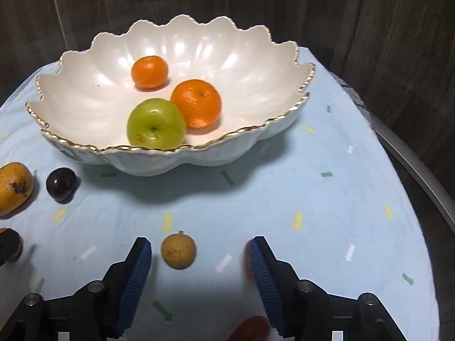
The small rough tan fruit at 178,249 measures 0.023 meters across.
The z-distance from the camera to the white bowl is 0.225 meters.
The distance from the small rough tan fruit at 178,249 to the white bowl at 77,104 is 0.204 meters.
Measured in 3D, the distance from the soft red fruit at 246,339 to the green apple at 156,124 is 0.151 meters.
